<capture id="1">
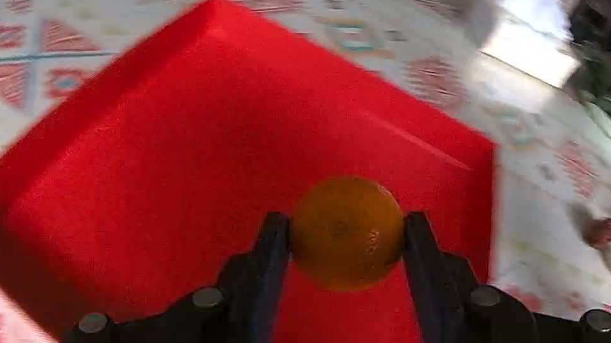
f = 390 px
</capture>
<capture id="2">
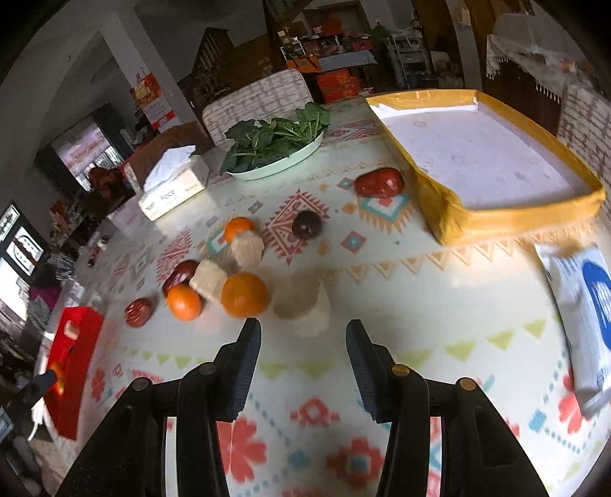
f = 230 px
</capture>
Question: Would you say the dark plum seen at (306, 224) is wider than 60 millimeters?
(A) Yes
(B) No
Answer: (B) No

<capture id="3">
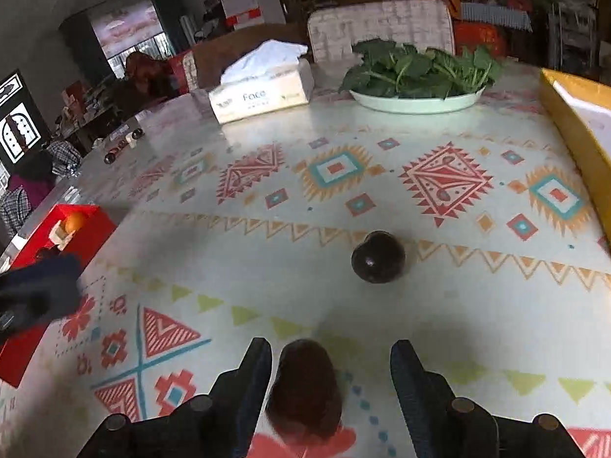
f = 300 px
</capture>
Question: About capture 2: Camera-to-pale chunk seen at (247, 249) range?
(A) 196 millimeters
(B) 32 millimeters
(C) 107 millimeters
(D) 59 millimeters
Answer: (A) 196 millimeters

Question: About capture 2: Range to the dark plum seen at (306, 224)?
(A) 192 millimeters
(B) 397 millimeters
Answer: (A) 192 millimeters

